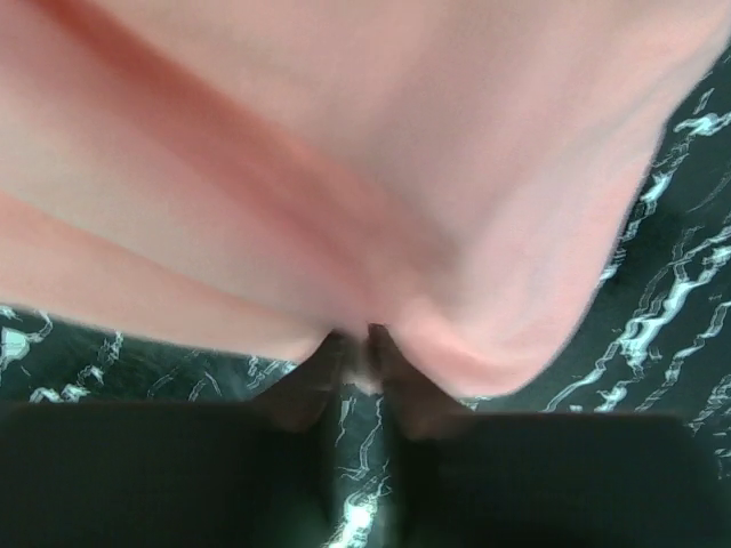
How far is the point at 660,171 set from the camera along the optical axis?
9.62 inches

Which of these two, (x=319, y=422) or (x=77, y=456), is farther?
(x=319, y=422)

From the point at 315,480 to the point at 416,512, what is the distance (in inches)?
0.59

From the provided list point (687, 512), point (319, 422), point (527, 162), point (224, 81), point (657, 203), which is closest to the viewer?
point (687, 512)

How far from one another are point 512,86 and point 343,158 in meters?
0.056

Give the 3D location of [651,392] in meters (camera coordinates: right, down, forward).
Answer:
(0.193, 0.077, 0.298)

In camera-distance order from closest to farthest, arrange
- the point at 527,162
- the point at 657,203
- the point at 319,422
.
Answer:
the point at 319,422
the point at 527,162
the point at 657,203

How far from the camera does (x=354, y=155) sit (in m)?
0.139

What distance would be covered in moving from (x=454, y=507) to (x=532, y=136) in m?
0.128

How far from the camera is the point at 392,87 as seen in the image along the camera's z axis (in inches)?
5.19

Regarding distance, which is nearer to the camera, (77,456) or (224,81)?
(77,456)

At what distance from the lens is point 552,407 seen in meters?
0.296

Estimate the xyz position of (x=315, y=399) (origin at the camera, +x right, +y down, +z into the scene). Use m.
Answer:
(-0.010, 0.022, 0.083)

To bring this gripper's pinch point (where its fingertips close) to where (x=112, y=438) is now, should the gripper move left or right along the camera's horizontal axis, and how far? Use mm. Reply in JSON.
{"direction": "left", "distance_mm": 17}

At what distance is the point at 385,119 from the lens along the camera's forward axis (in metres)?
0.135

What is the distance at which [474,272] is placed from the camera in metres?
0.160

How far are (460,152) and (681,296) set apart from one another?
218 mm

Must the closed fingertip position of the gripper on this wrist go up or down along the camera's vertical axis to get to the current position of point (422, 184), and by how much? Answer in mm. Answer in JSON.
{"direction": "up", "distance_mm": 50}

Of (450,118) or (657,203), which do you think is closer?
(450,118)

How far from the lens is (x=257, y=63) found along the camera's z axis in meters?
0.124

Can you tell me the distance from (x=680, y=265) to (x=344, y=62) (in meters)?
0.246

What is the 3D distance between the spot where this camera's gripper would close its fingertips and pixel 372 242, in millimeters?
32

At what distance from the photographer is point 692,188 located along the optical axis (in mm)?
249

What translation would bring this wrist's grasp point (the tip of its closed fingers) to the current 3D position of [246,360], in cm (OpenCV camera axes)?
(-7.0, 3.0, 11.6)

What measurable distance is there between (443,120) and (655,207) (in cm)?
18.2

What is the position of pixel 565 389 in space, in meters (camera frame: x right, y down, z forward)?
(0.131, 0.074, 0.292)

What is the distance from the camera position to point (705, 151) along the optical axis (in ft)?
0.795
